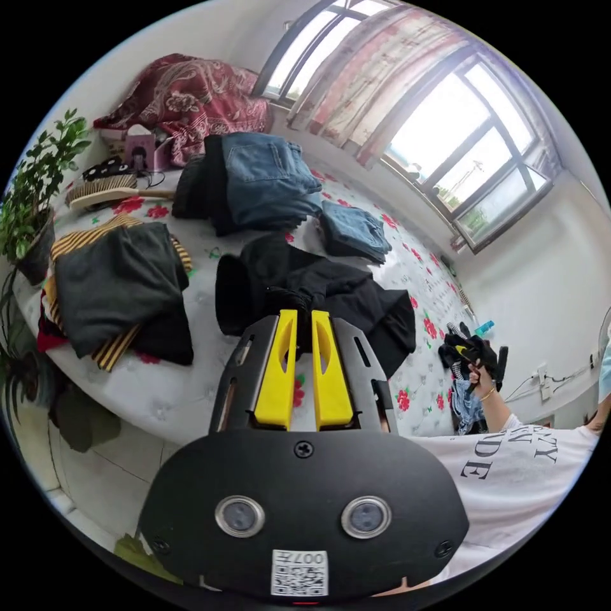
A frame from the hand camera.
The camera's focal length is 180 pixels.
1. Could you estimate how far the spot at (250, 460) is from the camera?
Roughly 4.3 centimeters.
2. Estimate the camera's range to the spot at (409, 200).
Roughly 148.4 centimeters.
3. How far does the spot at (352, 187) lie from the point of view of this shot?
Roughly 141.5 centimeters.
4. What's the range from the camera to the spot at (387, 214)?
Roughly 152.8 centimeters.
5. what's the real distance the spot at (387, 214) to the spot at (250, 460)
Roughly 197.4 centimeters.
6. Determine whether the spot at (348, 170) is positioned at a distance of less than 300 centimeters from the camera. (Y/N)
Y.
